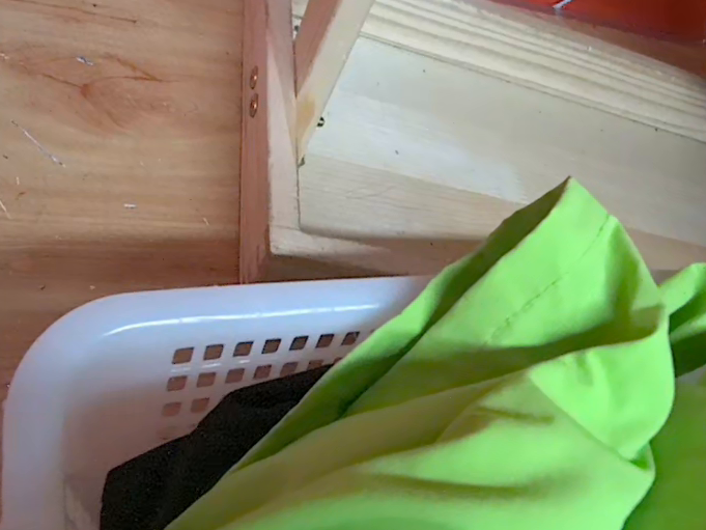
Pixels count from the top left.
**So how far away from us is the spot at pixel (246,127) in this picture? Reply in plain English.**
I'd estimate 15.8 in.

**What's farther from the viewpoint: the spot at pixel (406,494) or the spot at pixel (235,322)? Reply in plain English.**
The spot at pixel (235,322) lies farther out.

**Give me the depth of the spot at pixel (264,199). Reply in plain English.**
About 13.3 in.

**What is the depth value of the spot at pixel (574,92)? Reply in plain English.**
Depth: 21.6 in.

**Camera-to-spot at pixel (589,270) range? Reply in plain English.**
I'd estimate 9.4 in.

